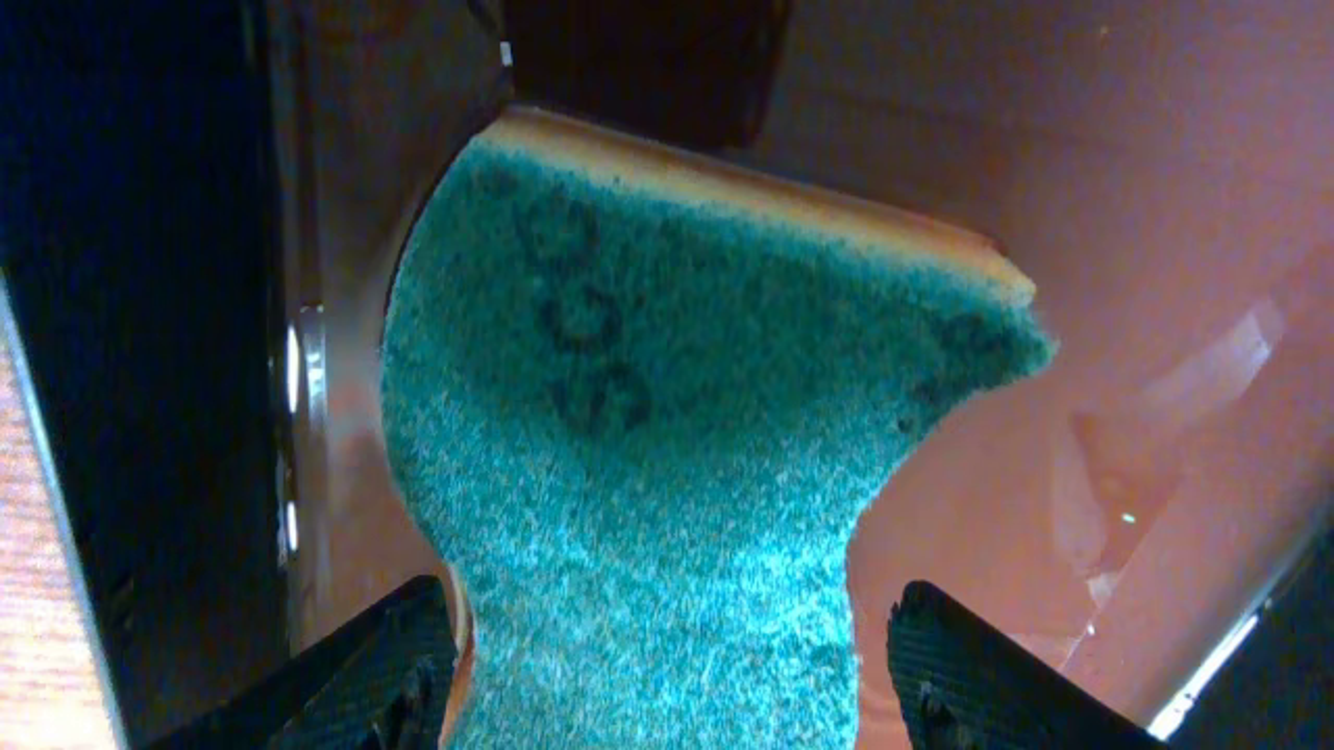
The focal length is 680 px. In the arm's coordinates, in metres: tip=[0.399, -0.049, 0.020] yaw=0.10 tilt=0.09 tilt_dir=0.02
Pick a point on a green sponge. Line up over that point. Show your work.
Green sponge: at (682, 357)
Spot straight below the gripper: (665, 615)
Gap right in the image ≈ 0.002 m
Gap up in the image ≈ 0.043 m
Image right, in the arm's axes = (cos(yaw), sin(yaw)) = (cos(0.10), sin(0.10)) = (0.995, 0.100)
Image up, in the arm's axes = (-sin(yaw), cos(yaw)) = (-0.100, 0.995)
Move = gap right · image right + gap up · image up = 0.002 · (0.995, 0.100) + 0.043 · (-0.100, 0.995) = (-0.002, 0.043) m
Target = tip + move = (0.399, -0.049) + (-0.002, 0.043) = (0.397, -0.006) m
Distance to move = √((-0.002)² + 0.043²) = 0.043 m
Lined up to begin with (within 0.02 m)? 0.043 ≥ 0.02, so no
